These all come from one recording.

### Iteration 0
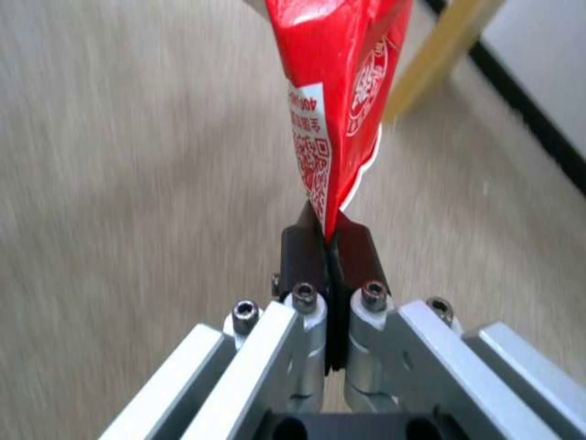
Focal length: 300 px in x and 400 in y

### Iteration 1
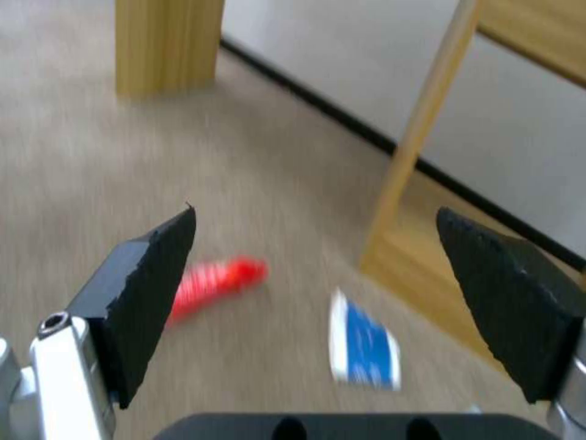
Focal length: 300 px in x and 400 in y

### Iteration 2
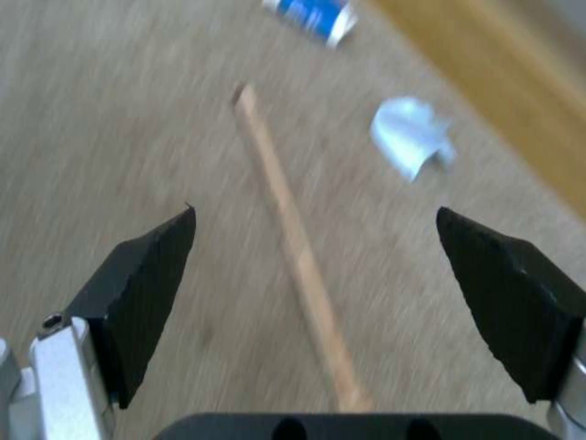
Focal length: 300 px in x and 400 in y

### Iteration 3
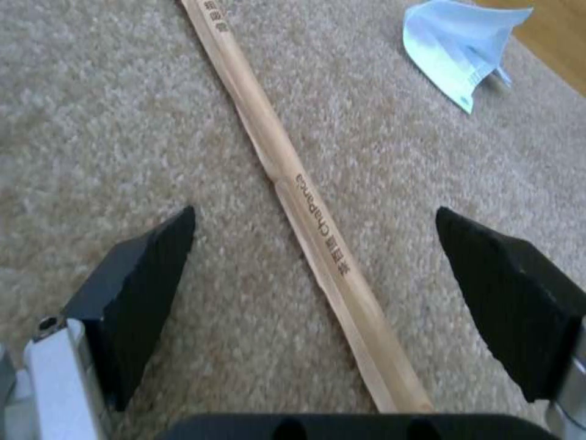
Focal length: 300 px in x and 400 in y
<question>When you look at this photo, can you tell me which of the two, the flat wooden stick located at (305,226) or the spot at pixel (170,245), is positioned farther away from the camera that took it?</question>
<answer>the flat wooden stick located at (305,226)</answer>
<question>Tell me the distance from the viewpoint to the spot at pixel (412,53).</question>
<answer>28.6 cm</answer>
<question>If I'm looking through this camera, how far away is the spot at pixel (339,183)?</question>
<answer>20.2 cm</answer>
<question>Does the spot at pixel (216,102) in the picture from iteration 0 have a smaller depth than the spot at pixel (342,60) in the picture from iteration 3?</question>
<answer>no</answer>
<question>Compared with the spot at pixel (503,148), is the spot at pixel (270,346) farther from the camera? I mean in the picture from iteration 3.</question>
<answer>no</answer>
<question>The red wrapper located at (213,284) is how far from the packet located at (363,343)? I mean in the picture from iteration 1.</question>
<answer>27.7 cm</answer>
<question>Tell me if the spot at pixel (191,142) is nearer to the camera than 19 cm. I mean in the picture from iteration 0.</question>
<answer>no</answer>
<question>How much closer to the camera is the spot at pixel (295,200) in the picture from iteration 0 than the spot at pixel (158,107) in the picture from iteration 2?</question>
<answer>4.8 cm</answer>
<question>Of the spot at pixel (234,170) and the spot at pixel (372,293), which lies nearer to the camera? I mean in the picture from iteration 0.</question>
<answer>the spot at pixel (372,293)</answer>
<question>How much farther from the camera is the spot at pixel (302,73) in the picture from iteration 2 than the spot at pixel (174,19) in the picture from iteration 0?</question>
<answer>15.4 cm</answer>
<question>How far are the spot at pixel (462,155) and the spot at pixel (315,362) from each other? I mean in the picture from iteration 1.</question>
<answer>94.1 cm</answer>
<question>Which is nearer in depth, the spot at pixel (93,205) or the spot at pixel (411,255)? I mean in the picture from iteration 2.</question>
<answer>the spot at pixel (93,205)</answer>
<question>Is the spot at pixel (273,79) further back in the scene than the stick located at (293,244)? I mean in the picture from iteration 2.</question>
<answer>yes</answer>
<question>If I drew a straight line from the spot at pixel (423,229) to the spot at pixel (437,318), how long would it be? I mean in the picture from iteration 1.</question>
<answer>16.1 cm</answer>
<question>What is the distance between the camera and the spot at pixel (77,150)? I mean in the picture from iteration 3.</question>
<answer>15.1 cm</answer>
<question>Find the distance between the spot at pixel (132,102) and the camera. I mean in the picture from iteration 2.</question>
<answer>35.0 cm</answer>
